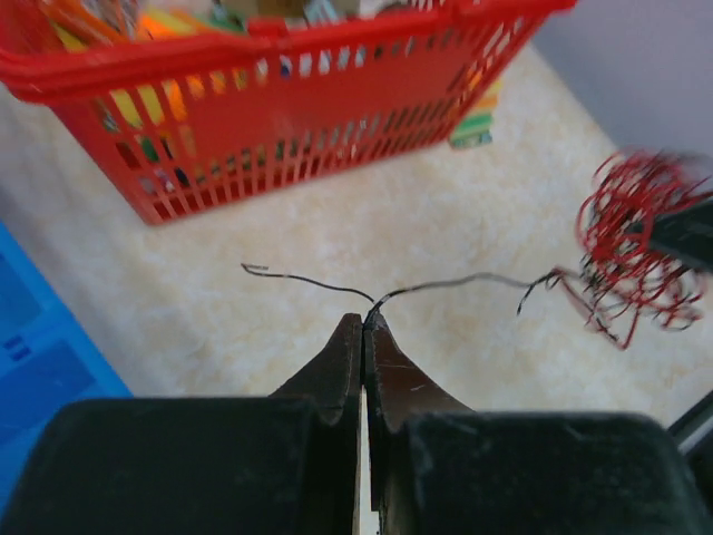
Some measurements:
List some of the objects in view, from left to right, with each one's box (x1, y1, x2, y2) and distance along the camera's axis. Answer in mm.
1. red plastic basket: [0, 0, 576, 224]; 322 mm
2. blue plastic bin: [0, 224, 130, 515]; 299 mm
3. green and yellow block: [449, 80, 501, 149]; 584 mm

